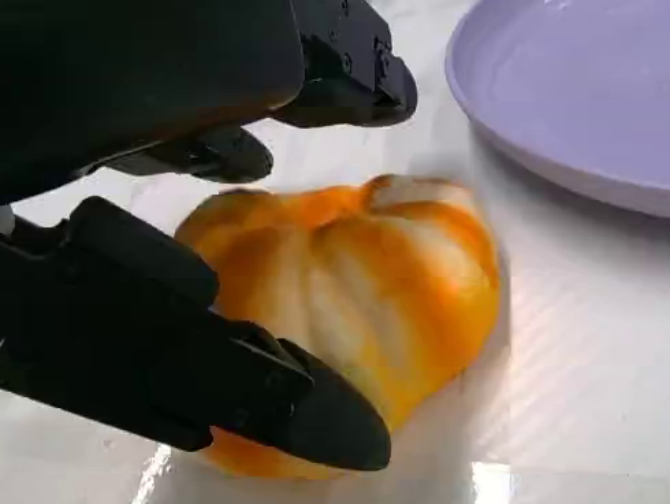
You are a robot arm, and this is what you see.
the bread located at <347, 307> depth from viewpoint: 0.127 metres
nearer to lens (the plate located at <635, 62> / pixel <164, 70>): pixel <164, 70>
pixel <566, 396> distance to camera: 0.132 metres
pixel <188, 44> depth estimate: 0.068 metres
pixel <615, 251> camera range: 0.156 metres
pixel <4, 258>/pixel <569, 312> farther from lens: pixel <569, 312>
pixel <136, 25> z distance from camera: 0.063 metres
